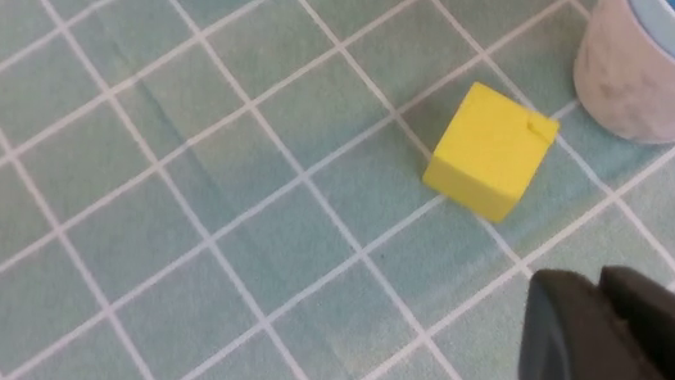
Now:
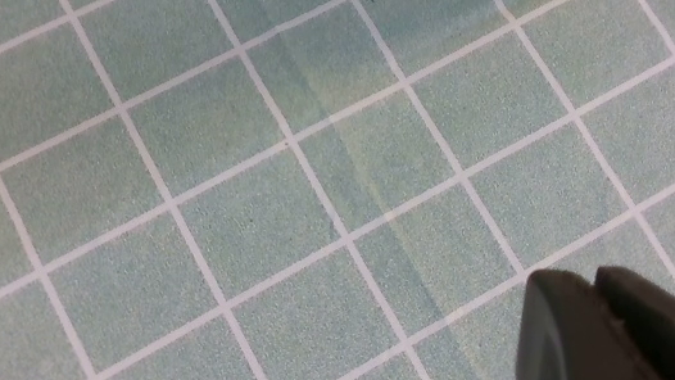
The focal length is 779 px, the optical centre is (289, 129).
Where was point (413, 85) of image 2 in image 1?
[433, 338]
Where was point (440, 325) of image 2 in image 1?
out of view
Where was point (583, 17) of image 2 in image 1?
[585, 249]
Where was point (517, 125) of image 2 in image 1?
hidden
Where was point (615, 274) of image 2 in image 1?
on the gripper
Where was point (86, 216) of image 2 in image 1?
out of view
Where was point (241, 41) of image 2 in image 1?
[265, 314]
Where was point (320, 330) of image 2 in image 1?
out of view
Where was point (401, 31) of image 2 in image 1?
[413, 285]
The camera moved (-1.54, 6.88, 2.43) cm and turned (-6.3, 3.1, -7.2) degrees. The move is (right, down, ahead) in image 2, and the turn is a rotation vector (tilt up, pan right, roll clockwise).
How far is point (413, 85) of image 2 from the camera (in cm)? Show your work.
Same point in image 1: (433, 338)
Lens distortion: small
With the camera's turn undone = (433, 338) rotated by (6.3, -3.1, 7.2) degrees = (366, 261)
Shift in y = 261 - 85 = 176 px
Pixels from centre = 261 - 129 = 132 px
Depth = (focal length * move down - pixels from centre * move ahead) / shift = (779 * 6.88 - 132 * 2.43) / 176 = (5359.52 - 320.76) / 176 = 5038.76 / 176 = 28.6 cm
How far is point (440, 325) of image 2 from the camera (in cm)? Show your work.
Same point in image 1: out of view, so can't triangulate
Depth: about 26.6 cm
